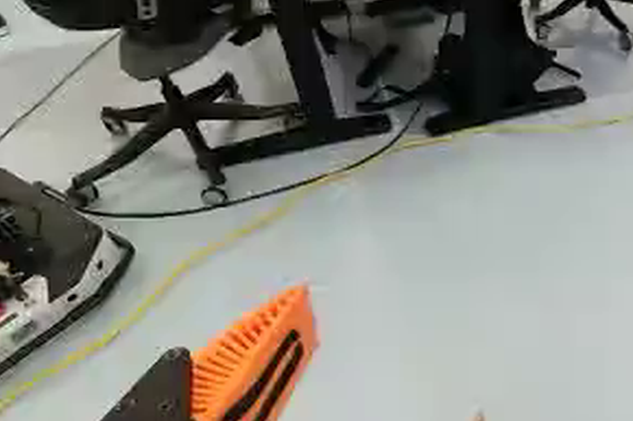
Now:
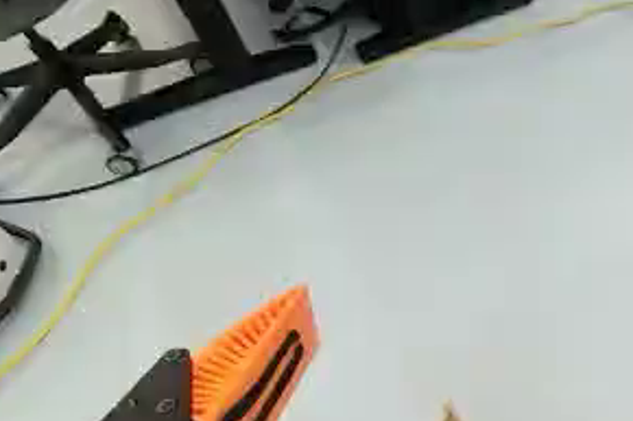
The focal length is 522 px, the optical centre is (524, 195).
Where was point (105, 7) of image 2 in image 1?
[224, 67]
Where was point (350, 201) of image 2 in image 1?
[403, 252]
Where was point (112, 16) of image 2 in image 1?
[227, 75]
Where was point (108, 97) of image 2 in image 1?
[213, 139]
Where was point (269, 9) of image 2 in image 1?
[356, 85]
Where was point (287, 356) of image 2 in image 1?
on the gripper
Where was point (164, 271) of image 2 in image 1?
[232, 291]
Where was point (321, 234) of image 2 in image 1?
[374, 277]
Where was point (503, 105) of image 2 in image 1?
[549, 185]
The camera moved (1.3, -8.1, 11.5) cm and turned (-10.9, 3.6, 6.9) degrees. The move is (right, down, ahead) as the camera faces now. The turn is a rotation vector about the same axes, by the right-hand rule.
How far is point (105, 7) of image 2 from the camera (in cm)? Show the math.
Match in image 1: (224, 67)
Lens distortion: too large to triangulate
Depth by eye ≈ 176.3 cm
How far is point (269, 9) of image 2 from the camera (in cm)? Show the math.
Match in image 1: (356, 85)
Lens distortion: small
Without the rotation = (356, 85) rotated by (10.9, -3.6, -6.9) degrees = (289, -3)
Parallax in x = 289 - 269 = 20 px
Pixels from centre = 289 - 524 = -235 px
Depth = (focal length * move right - pixels from centre * move ahead) / parallax = (522 * 1.3 - (-235) * 11.5) / 20 = (678.6 - (-2702.5)) / 20 = 3381.1 / 20 = 169.1 cm
